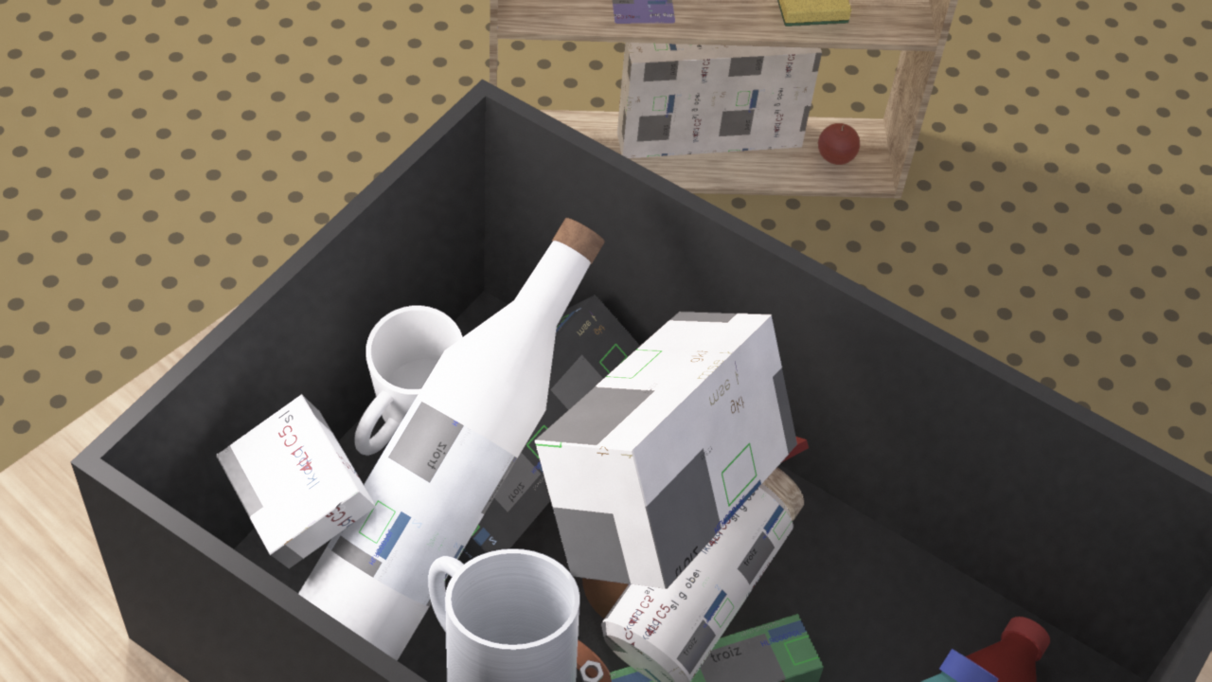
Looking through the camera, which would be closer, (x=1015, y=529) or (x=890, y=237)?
(x=1015, y=529)

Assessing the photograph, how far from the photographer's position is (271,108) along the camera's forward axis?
2790 millimetres

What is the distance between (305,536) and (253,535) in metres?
0.183

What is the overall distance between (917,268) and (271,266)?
967 millimetres

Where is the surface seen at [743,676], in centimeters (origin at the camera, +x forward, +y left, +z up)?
(117.1, -9.1, -22.2)

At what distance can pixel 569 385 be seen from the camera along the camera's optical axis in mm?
1256

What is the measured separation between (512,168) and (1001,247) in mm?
1585

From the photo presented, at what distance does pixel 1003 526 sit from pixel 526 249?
40.3cm

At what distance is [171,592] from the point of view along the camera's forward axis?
42.65 inches

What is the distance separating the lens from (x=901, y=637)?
1240mm

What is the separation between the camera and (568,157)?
122.3cm

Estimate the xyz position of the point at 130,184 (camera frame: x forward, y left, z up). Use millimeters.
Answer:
(2678, 721, 238)

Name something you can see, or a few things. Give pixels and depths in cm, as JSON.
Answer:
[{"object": "jar", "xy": [704, 590], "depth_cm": 110.4}, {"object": "box", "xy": [294, 481], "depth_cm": 109.9}]

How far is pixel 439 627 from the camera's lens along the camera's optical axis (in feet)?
4.013

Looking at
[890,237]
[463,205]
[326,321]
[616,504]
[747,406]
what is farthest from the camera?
[890,237]

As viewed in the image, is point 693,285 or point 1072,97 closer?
point 693,285

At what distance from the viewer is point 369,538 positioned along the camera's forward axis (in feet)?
3.613

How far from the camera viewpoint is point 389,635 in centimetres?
110.4
